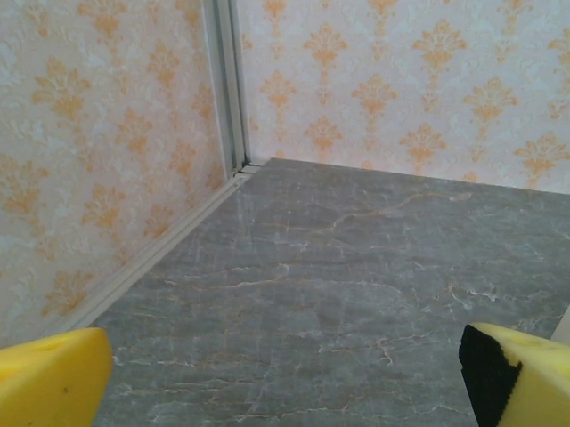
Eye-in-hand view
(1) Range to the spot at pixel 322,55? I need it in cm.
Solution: It's 48 cm away.
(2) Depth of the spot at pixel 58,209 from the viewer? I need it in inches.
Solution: The camera is 13 in from the spot at pixel 58,209.
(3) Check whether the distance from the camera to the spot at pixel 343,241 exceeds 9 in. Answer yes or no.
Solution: Yes
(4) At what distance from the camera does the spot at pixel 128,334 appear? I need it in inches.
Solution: Approximately 11 in.
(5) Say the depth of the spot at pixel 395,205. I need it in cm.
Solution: About 42 cm.
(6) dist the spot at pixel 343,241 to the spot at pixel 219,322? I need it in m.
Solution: Just about 0.15 m.
